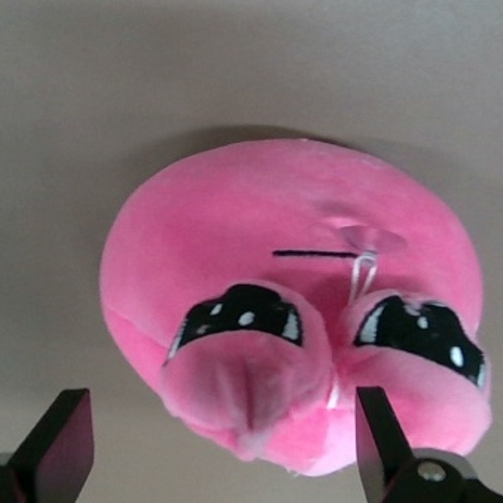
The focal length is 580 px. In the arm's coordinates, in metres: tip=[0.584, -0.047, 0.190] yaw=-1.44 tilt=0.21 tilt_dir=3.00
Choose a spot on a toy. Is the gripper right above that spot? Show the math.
Toy: at (282, 274)
Where the gripper would land: (227, 385)
Error right in the image ≈ 0.015 m
Error up in the image ≈ 0.010 m
Image right, in the arm's axes = (cos(yaw), sin(yaw)) = (cos(-1.44), sin(-1.44)) = (0.130, -0.991)
Image up, in the arm's axes = (-sin(yaw), cos(yaw)) = (0.991, 0.130)
Move = error right × image right + error up × image up = 0.015 × (0.130, -0.991) + 0.010 × (0.991, 0.130) = (0.012, -0.014) m
Target = tip + move = (0.584, -0.047) + (0.012, -0.014) = (0.596, -0.061) m
Length of the move = √(0.012² + (-0.014)²) = 0.018 m
Lined up (within 0.02 m)? 0.018 < 0.02, so yes
